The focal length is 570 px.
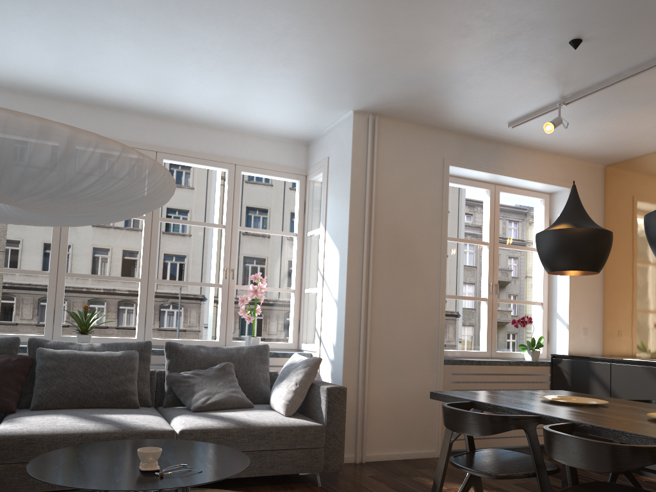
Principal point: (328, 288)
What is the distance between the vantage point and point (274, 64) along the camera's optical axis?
12.5ft

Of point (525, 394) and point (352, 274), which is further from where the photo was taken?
point (352, 274)

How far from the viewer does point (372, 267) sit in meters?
4.53

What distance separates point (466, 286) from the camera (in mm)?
57929

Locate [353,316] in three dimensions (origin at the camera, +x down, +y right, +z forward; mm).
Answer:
(218, 205, 4478)

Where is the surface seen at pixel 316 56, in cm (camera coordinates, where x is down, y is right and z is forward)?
(-151, -7, 367)

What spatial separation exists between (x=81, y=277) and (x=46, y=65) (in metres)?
1.59

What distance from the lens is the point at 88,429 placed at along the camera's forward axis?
3.17 m

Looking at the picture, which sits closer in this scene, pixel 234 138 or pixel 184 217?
pixel 234 138

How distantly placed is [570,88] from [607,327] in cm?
260

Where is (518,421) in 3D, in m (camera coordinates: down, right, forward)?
(0.62, 0.89, 2.63)

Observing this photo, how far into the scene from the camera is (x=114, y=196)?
2156 mm

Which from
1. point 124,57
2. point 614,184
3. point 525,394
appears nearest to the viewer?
point 525,394

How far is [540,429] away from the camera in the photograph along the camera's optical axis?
5208 millimetres

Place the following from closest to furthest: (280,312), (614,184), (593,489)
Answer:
(593,489)
(614,184)
(280,312)

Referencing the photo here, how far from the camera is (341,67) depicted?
3.81m

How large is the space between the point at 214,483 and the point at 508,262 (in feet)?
192

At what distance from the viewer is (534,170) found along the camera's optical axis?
533 cm

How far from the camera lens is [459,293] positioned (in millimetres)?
52170

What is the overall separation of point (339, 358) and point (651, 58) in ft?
9.60

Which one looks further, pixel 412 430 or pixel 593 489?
pixel 412 430

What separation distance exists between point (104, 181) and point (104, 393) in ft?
7.06

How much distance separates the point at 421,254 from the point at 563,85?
5.36 ft
